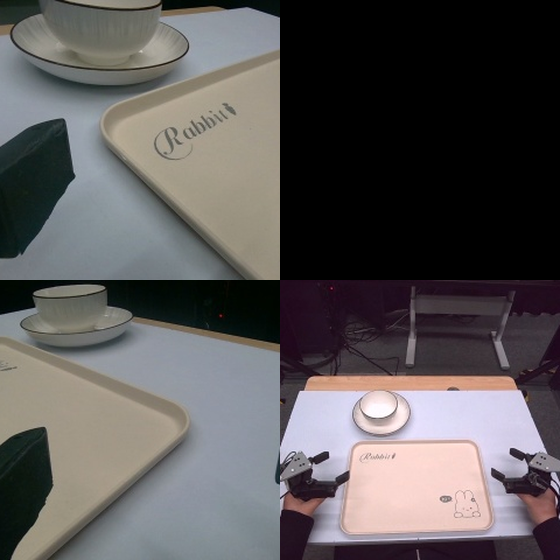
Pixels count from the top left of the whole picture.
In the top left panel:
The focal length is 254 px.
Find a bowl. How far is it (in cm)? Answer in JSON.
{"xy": [100, 29], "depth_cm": 20.9}
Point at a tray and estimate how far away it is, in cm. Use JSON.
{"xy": [272, 146], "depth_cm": 19.9}
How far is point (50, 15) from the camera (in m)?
0.21
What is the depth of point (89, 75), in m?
0.21
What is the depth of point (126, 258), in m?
0.12
